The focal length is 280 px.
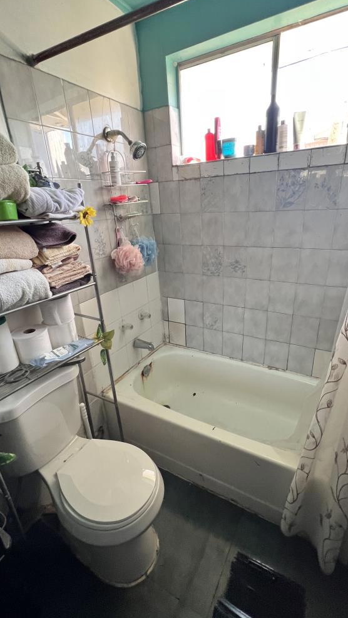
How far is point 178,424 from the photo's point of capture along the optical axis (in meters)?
1.42

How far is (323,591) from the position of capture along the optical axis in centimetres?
107

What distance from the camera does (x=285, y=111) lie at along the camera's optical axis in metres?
1.43

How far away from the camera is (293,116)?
136 centimetres

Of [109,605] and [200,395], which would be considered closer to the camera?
[109,605]

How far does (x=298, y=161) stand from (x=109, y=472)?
1.66 meters

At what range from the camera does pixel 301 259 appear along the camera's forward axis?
4.99 ft

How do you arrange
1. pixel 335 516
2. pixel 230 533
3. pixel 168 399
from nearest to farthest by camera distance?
pixel 335 516 < pixel 230 533 < pixel 168 399

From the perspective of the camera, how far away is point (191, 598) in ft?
3.56

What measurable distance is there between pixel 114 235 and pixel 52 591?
1652mm

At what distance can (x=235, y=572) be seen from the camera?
115 centimetres

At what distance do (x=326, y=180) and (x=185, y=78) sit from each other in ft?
3.48

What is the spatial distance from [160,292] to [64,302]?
0.99 meters

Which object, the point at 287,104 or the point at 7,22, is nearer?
the point at 7,22

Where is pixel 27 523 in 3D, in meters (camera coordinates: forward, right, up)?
(1.38, -0.72, -1.05)

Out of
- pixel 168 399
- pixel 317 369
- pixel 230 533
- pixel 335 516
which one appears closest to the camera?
pixel 335 516

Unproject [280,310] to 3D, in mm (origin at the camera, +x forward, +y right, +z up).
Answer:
(1669, 648, -8)

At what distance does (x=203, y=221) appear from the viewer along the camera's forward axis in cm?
172

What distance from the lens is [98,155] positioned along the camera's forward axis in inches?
56.7

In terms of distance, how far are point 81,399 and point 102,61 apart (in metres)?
1.74

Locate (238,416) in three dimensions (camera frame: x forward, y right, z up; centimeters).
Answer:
(186, 43, -72)

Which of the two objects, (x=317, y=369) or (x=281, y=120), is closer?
(x=281, y=120)

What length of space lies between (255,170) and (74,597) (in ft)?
6.91
